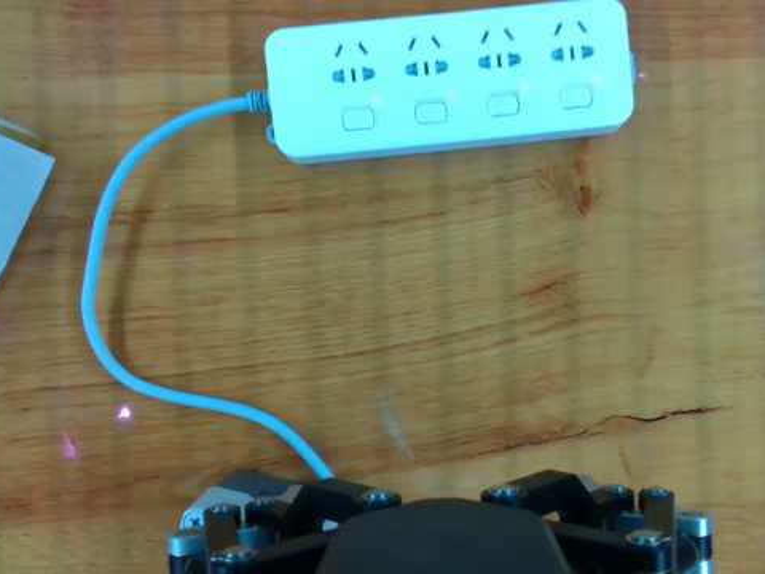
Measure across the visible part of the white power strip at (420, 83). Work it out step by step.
Actual size ≈ 20.8 cm
Endpoints: (269, 98), (631, 63)
Apparent size = sqrt((631 - 269)^2 + (98 - 63)^2) = 364 px
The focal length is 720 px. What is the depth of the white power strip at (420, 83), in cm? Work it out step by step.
Distance from the camera = focal length * actual size / apparent size = 720 * 20.8 / 364 = 41.1 cm
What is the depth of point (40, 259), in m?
0.440
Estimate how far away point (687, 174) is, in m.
0.445
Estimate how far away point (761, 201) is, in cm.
44.6
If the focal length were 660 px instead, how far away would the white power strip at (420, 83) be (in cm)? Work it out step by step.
Distance from the camera = focal length * actual size / apparent size = 660 * 20.8 / 364 = 37.7 cm
